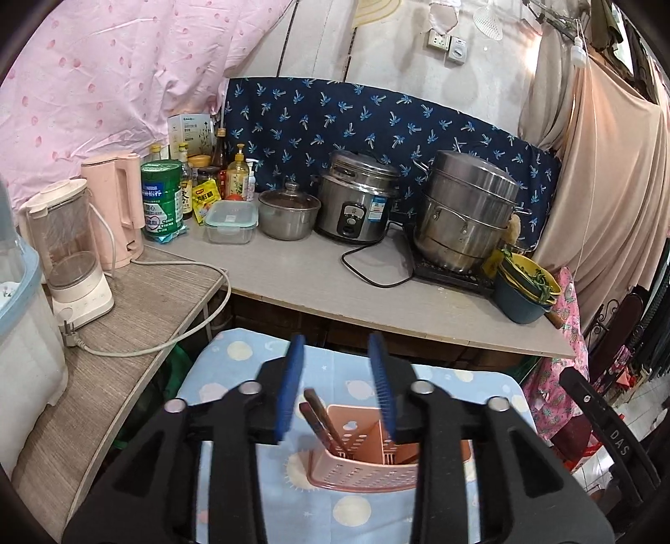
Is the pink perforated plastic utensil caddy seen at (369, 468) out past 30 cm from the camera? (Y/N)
N

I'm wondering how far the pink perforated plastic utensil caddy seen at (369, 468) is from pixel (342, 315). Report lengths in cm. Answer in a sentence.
The estimated distance from the pink perforated plastic utensil caddy seen at (369, 468) to pixel (342, 315) is 34.4 cm.

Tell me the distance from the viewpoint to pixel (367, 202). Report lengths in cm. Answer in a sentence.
From where the picture was taken, pixel (367, 202) is about 72.0 cm away.

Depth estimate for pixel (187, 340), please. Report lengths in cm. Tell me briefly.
The depth of pixel (187, 340) is 58.0 cm.

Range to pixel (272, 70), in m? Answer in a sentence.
Relative to the camera, pixel (272, 70) sits at a depth of 0.835 m.

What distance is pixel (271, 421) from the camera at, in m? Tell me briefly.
Pixel (271, 421) has a depth from the camera of 0.064 m.

